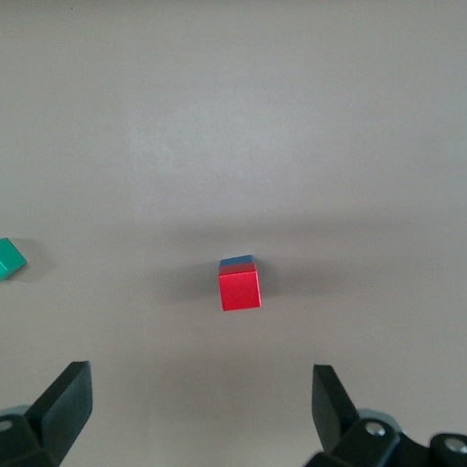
1. Is the red block seen at x=238, y=288 positioned less than 0.5 m from the arm's fingertips?
yes
